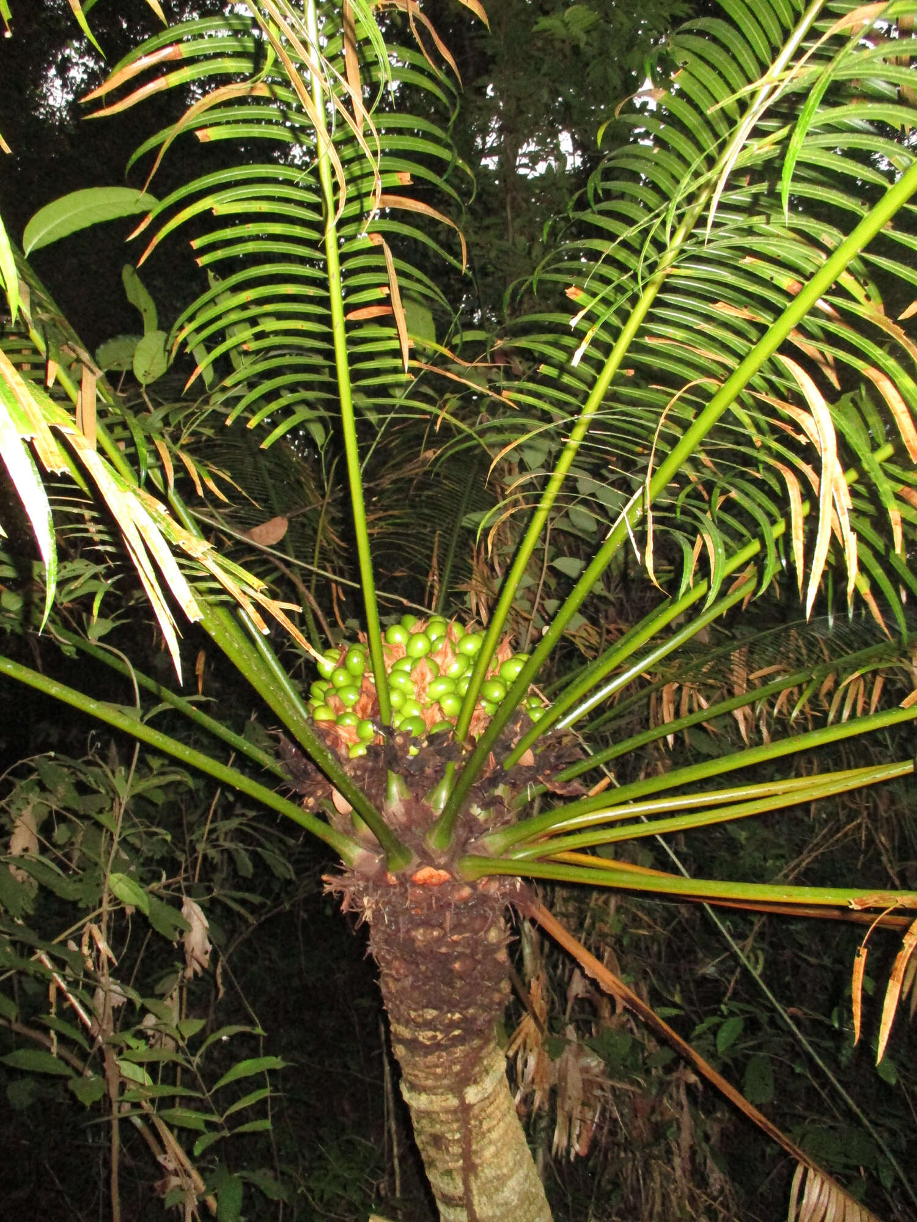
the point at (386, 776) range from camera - 197 cm.
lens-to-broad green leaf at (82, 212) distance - 155 cm.
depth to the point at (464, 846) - 198 cm.
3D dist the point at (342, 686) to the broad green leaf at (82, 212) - 93 cm.
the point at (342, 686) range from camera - 209 cm.
